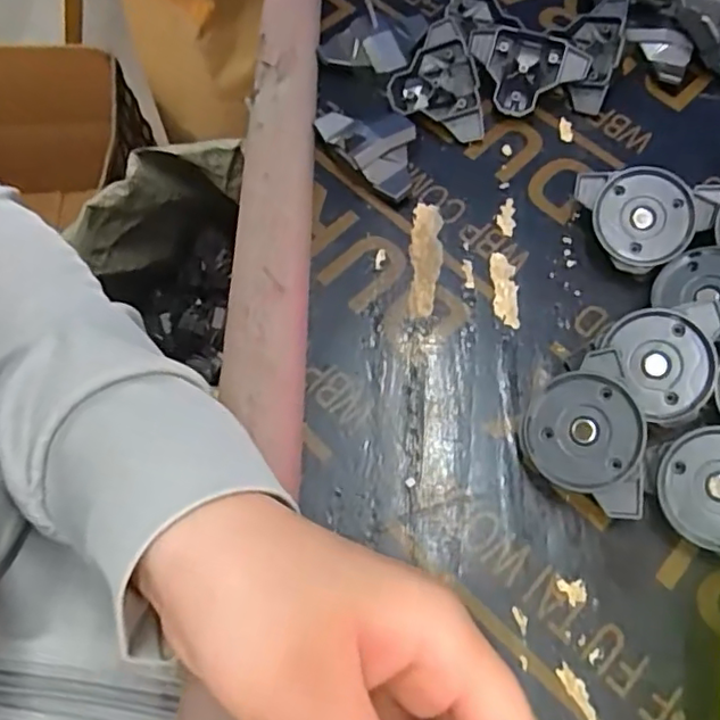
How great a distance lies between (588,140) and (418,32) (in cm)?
10.7

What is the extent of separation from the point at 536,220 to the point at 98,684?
0.265m

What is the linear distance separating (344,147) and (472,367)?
4.74 inches

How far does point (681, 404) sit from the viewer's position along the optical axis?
0.792 feet

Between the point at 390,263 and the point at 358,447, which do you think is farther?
the point at 390,263

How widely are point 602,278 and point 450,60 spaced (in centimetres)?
13.3

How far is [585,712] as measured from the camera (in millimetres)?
219

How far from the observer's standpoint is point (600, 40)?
1.036 feet

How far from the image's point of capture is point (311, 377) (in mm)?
274

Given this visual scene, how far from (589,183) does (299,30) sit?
174 mm

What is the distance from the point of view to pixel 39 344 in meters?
0.255

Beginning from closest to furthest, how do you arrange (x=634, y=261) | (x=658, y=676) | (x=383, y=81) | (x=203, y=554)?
(x=203, y=554), (x=658, y=676), (x=634, y=261), (x=383, y=81)

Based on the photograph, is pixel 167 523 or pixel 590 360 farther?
pixel 590 360

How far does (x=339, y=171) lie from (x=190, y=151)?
0.367m

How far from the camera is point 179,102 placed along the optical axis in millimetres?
894

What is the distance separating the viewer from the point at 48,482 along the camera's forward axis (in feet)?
0.780

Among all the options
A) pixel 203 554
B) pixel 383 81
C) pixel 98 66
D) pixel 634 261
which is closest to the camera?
pixel 203 554

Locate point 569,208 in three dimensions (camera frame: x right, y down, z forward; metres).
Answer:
(0.097, -0.071, 0.293)

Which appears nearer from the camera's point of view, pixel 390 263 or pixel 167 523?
pixel 167 523

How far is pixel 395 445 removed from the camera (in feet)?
0.847

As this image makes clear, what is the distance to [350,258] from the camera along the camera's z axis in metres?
0.295

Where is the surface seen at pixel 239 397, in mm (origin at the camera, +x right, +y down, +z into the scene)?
(-45, 13, 261)

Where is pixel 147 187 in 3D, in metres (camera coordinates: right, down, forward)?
(-0.200, -0.168, 0.644)
